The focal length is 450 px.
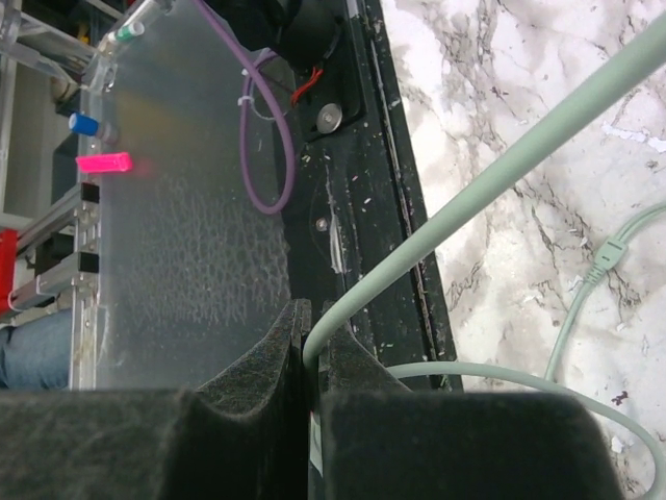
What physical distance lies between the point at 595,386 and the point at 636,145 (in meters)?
0.149

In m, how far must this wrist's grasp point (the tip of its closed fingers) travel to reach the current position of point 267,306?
0.302

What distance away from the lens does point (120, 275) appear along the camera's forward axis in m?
0.636

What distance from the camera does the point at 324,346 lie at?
0.333 ft

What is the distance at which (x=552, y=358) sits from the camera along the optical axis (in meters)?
0.282

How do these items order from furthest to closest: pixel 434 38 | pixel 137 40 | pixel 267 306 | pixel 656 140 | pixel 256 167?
pixel 137 40 → pixel 256 167 → pixel 267 306 → pixel 434 38 → pixel 656 140

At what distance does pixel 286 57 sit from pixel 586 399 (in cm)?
37.5

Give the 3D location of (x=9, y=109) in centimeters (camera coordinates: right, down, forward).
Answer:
(-130.2, -56.4, 180.6)

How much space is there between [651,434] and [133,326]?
55.9 centimetres

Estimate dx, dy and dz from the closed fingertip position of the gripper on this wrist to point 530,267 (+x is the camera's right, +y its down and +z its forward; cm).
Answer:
(13.6, -0.8, 15.1)

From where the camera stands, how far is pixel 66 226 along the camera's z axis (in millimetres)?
761

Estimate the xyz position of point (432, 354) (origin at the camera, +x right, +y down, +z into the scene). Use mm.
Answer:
(73, 77, 332)

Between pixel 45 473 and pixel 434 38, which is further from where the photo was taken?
pixel 434 38

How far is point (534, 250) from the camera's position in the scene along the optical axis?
0.987 ft

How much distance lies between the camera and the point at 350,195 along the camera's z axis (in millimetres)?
405

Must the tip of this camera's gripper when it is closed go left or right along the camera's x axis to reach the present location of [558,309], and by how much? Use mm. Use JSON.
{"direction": "right", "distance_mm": 148}

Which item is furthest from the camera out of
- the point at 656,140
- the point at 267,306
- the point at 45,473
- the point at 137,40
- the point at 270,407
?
the point at 137,40

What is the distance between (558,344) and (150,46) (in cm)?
69.5

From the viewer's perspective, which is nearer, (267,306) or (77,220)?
(267,306)

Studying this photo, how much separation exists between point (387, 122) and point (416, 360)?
0.666ft

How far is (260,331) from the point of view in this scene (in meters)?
0.444

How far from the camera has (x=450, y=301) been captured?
13.05 inches

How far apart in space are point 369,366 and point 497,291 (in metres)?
0.246

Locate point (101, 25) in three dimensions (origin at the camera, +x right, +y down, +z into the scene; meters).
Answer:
(-1.203, -1.165, 2.332)

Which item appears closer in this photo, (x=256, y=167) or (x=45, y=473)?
(x=45, y=473)

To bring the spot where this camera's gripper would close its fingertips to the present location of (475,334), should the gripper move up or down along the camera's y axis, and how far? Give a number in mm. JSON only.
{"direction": "down", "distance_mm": 40}

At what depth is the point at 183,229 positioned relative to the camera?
557 mm
